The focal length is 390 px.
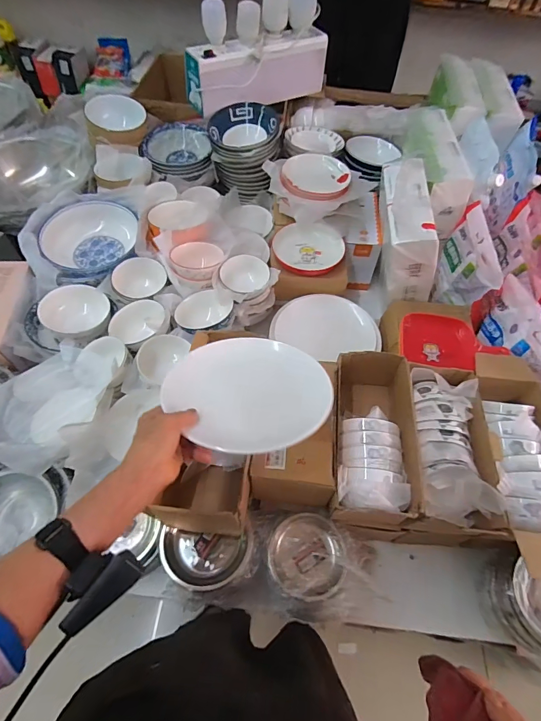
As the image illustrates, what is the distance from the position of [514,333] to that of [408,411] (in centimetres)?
32.3

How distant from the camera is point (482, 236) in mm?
889

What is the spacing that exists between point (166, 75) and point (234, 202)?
0.670 metres

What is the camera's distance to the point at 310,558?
2.141 ft

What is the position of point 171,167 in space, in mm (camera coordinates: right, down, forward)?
(-289, -561, 1126)

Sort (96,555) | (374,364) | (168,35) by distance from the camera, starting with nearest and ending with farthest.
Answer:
(96,555) < (374,364) < (168,35)

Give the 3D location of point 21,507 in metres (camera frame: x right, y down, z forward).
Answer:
(-0.452, 0.266, 0.701)

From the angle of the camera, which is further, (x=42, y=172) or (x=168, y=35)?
(x=168, y=35)

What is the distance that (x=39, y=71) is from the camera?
2.138 metres

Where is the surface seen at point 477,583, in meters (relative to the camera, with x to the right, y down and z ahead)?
(0.393, 0.423, 0.732)

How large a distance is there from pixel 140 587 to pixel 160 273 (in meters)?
0.650

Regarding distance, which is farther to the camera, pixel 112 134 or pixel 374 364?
pixel 112 134

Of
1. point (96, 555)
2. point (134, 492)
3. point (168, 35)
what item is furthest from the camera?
point (168, 35)

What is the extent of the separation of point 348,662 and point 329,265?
1.089m

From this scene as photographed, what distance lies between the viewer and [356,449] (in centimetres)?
66.6

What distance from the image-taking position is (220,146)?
1.092 metres

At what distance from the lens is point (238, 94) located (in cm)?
107.4

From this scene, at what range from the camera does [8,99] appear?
4.530ft

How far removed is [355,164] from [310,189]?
0.221 meters

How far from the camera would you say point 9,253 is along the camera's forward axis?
3.359 feet

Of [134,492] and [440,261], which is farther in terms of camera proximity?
[440,261]

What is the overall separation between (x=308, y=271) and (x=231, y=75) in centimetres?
58.7

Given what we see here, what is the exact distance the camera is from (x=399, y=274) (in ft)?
2.831
